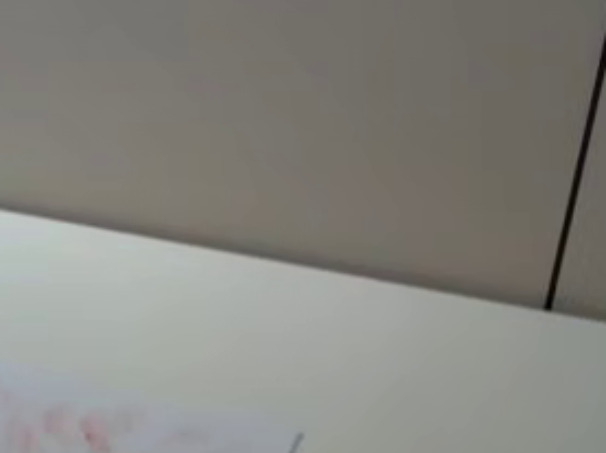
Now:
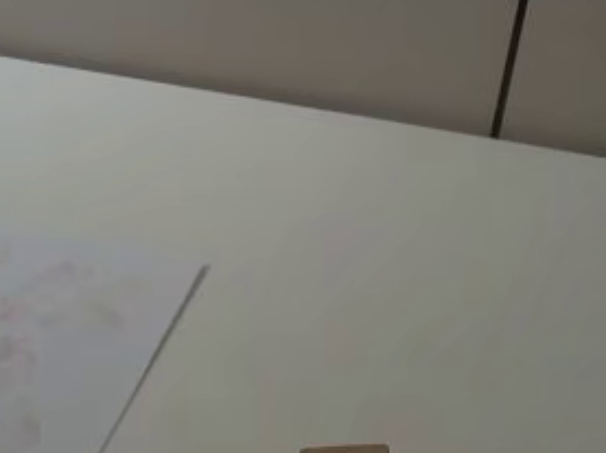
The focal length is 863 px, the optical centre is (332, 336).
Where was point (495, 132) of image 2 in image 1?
[549, 304]
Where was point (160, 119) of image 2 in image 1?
[259, 294]
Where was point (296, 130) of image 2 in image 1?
[374, 304]
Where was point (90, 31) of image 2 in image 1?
[199, 213]
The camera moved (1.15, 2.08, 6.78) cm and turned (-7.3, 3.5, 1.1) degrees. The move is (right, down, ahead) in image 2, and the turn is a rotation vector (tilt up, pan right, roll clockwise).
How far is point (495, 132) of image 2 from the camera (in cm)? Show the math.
In image 1: (549, 304)
Lens distortion: small
Without the rotation = (549, 304) rotated by (7.3, -3.5, -1.1) degrees = (494, 190)
Parallax in y = 190 − 132 = 58 px
Pixels from centre = 190 − 336 = -146 px
Depth = (focal length × move down − pixels from centre × move ahead) / parallax = (863 × 2.08 − (-146) × 6.78) / 58 = (1795.04 − (-989.88)) / 58 = 2784.92 / 58 = 48.0 cm
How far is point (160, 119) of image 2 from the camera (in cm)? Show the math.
In image 1: (259, 294)
Lens distortion: small
Without the rotation = (259, 294) rotated by (7.3, -3.5, -1.1) degrees = (202, 184)
Parallax in y = 184 − 119 = 65 px
Pixels from centre = 184 − 336 = -152 px
Depth = (focal length × move down − pixels from centre × move ahead) / parallax = (863 × 2.08 − (-152) × 6.78) / 65 = (1795.04 − (-1030.56)) / 65 = 2825.6 / 65 = 43.5 cm
